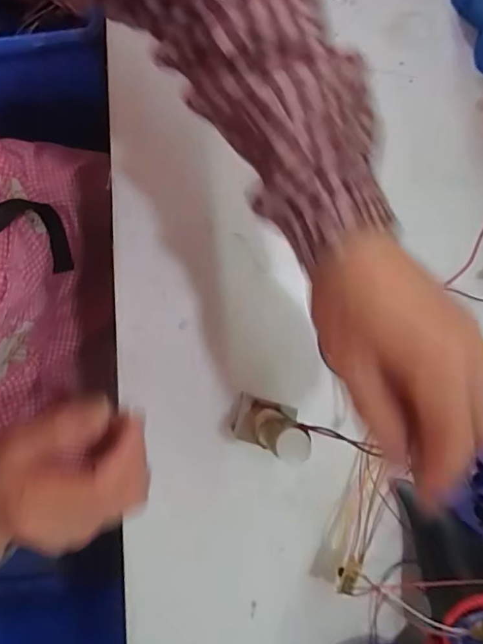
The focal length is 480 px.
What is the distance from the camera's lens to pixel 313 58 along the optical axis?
0.690ft

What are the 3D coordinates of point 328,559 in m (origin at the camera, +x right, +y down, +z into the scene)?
(0.060, 0.165, 0.418)

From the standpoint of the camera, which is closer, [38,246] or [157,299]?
[157,299]

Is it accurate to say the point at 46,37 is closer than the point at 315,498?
No

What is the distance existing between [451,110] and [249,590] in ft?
1.430

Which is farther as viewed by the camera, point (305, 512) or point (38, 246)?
point (38, 246)

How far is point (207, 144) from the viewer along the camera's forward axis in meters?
0.388

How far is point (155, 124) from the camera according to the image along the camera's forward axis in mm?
382

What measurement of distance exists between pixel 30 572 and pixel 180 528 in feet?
1.507

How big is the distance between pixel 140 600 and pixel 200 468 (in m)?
0.098

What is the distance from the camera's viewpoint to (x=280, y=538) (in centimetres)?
41.2

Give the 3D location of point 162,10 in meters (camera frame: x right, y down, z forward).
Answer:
(-0.040, -0.159, 0.212)

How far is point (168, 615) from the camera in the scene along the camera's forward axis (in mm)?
401

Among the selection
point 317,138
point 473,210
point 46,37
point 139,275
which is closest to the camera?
point 317,138

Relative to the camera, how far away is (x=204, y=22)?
20.9 cm

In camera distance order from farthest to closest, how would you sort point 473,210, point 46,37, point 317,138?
point 46,37
point 473,210
point 317,138

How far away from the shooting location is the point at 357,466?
420 millimetres

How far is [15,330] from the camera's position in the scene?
1.508 ft

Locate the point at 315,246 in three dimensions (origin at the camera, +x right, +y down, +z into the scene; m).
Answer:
(0.034, -0.040, 0.229)

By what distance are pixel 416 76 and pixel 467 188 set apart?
0.115m

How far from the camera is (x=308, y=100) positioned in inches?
8.15

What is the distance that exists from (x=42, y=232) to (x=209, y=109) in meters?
0.319

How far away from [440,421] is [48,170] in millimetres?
492
